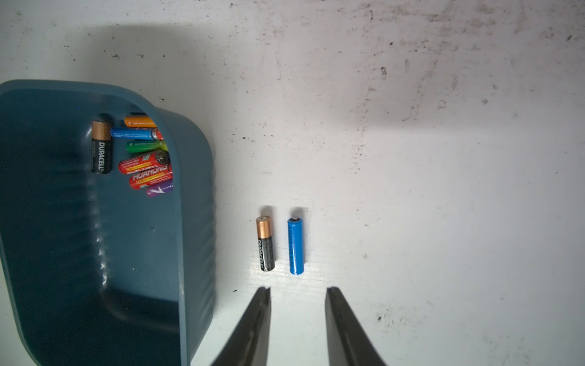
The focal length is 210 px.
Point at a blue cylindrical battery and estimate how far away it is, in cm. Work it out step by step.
Pixel: (295, 223)
Endpoints: (294, 217), (296, 274)
Size in pixels = √((296 − 294)² + (274 − 217)²) = 57 px
True size ≈ 5.0 cm
Distance from the camera = focal length × true size / size in pixels = 210 × 5.0 / 57 = 18.4 cm
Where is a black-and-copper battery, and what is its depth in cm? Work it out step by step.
Pixel: (263, 221)
Endpoints: (263, 216), (268, 271)
Size in pixels = √((268 − 263)² + (271 − 216)²) = 55 px
True size ≈ 4.9 cm
Distance from the camera = focal length × true size / size in pixels = 210 × 4.9 / 55 = 18.7 cm
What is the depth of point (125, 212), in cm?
21.7
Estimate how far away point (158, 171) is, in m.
0.189
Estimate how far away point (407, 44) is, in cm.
15.8
